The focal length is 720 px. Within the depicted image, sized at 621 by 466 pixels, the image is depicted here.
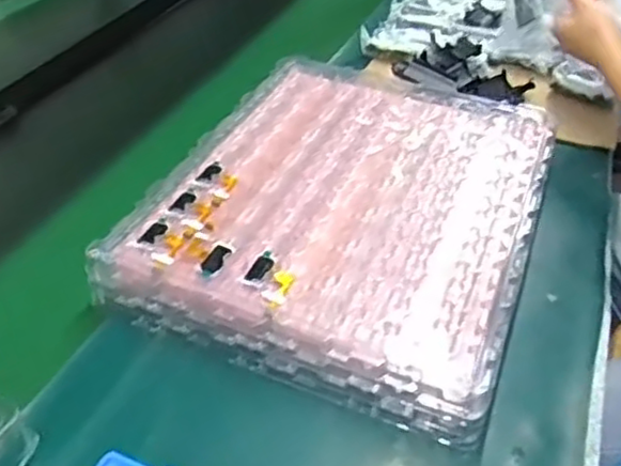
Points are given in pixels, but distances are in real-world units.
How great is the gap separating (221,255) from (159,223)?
0.064 m

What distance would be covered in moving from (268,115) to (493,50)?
1.197 ft

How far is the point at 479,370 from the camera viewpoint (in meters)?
0.485

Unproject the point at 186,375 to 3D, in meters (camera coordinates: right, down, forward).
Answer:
(-0.090, 0.102, 0.532)

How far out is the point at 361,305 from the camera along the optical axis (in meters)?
0.524

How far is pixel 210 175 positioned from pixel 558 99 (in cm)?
44.2

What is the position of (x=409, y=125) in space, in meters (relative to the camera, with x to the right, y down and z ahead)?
(0.099, -0.108, 0.705)

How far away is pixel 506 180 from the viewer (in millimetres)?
645

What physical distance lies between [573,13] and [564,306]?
342 mm

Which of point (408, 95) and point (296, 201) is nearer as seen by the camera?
point (296, 201)

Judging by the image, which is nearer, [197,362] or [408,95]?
[197,362]

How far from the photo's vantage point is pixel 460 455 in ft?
1.589

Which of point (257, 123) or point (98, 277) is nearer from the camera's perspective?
point (98, 277)

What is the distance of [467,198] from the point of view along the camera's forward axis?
2.033 ft

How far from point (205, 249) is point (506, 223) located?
0.250 m

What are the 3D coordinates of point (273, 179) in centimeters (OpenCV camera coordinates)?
(-3.4, -4.9, 63.7)

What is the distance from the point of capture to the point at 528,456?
1.571 feet

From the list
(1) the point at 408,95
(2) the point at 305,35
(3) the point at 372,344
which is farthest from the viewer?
(2) the point at 305,35

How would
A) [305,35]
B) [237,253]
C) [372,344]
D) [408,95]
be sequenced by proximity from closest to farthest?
[372,344] < [237,253] < [408,95] < [305,35]

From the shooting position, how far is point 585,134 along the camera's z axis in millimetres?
820

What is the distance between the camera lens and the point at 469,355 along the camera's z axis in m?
0.499

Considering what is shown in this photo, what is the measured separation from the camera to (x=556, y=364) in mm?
547

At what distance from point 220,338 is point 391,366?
0.415 feet
